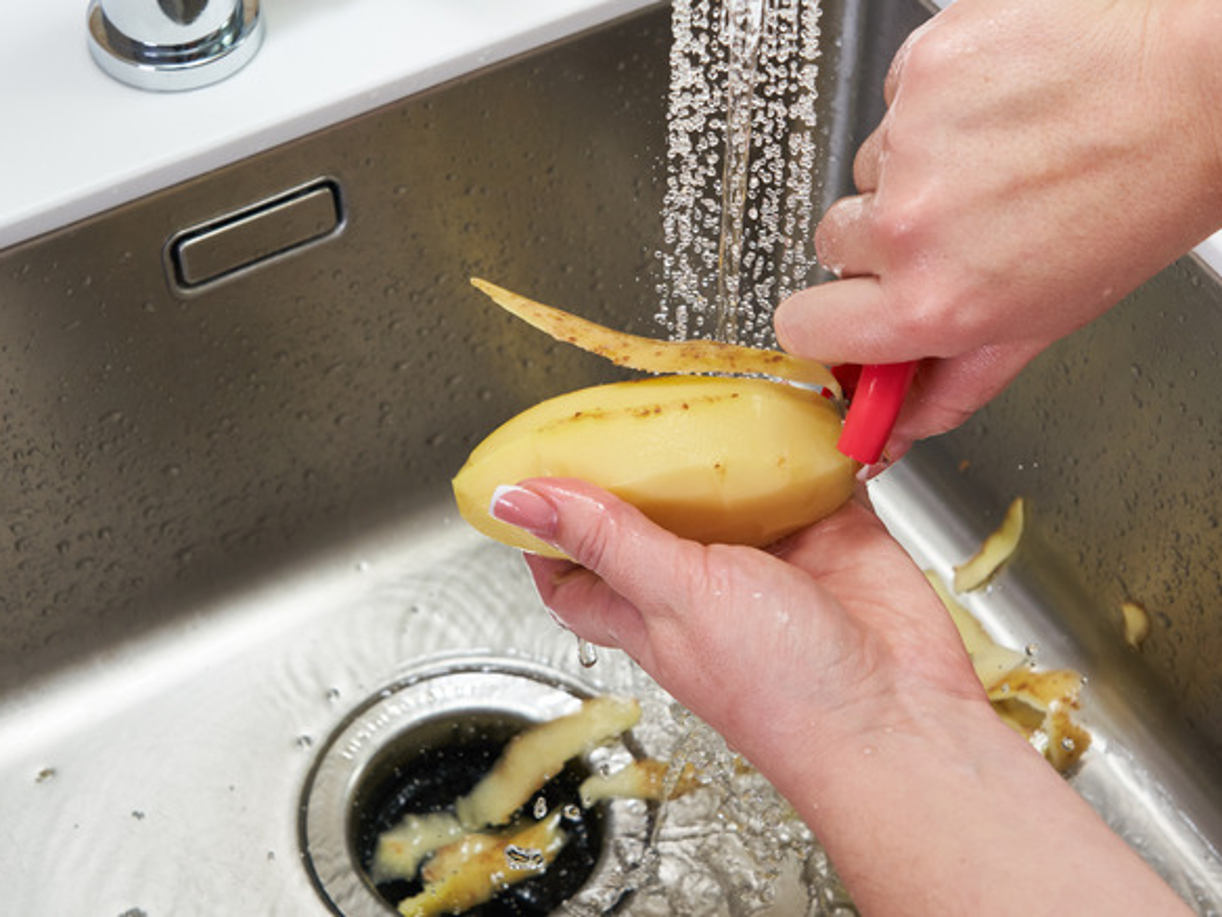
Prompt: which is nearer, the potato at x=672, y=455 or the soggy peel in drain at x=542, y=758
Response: The potato

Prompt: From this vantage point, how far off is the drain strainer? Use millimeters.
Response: 812 millimetres

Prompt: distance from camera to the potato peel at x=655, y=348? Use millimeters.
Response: 661 millimetres

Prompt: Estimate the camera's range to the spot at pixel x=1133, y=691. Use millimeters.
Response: 827 millimetres

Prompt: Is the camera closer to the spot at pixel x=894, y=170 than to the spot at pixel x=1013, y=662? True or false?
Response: True

